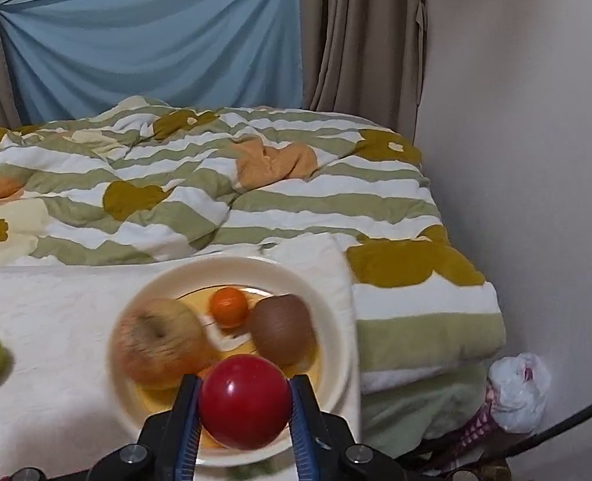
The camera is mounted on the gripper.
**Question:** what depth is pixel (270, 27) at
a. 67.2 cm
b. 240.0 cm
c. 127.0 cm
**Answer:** c

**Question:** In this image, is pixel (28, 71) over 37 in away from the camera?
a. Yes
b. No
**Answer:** a

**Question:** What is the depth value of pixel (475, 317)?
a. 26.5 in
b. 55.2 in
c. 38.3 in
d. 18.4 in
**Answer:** d

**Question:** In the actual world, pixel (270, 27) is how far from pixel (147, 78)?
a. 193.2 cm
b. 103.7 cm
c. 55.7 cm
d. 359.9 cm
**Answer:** c

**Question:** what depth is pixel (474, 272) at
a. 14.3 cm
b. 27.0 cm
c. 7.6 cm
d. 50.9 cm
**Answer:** d

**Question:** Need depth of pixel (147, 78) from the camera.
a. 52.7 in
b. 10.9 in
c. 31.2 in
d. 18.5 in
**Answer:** a

